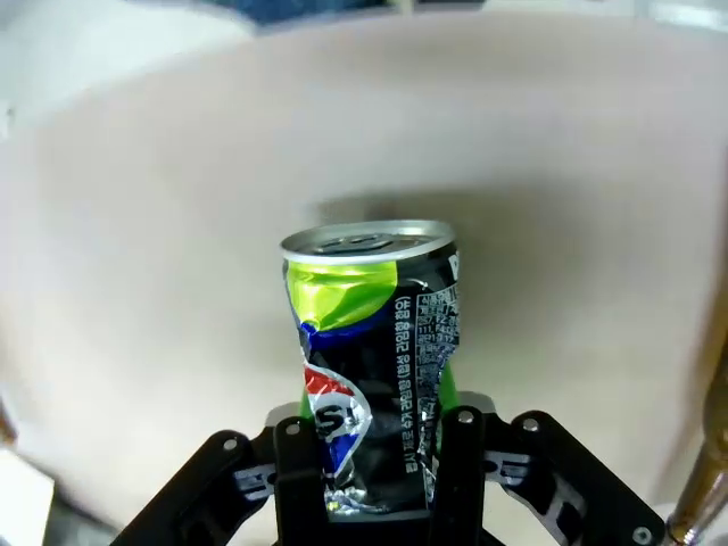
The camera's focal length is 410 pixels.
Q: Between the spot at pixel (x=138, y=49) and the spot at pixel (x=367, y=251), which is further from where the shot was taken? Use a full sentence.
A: Ranking the spot at pixel (x=367, y=251) and the spot at pixel (x=138, y=49) by depth, the farther comes out as the spot at pixel (x=138, y=49).
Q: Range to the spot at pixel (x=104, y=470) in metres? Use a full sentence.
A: Seen from the camera, the spot at pixel (x=104, y=470) lies at a depth of 0.281 m.
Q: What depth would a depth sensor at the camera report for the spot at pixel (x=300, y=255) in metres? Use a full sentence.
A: In camera coordinates, the spot at pixel (x=300, y=255) has a depth of 0.105 m.
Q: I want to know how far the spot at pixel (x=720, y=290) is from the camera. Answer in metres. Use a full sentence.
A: From the lens, the spot at pixel (x=720, y=290) is about 0.128 m away.
